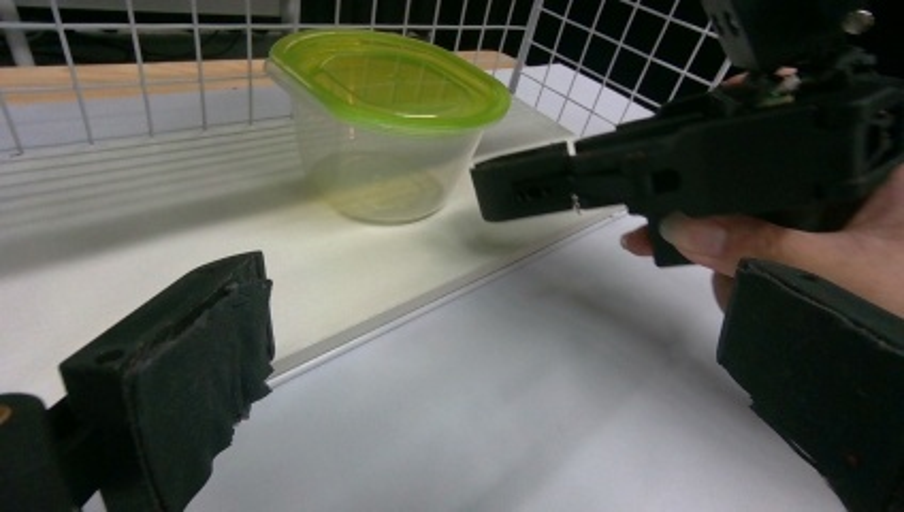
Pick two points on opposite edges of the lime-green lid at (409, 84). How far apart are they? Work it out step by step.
Actual span ≈ 10.3 cm
Edge pixels: (270, 62), (508, 101)
Span in the image = √((508 - 270)² + (101 - 62)²) = 241 px
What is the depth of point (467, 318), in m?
0.213
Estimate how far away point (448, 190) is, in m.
0.231
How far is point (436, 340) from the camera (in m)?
0.199
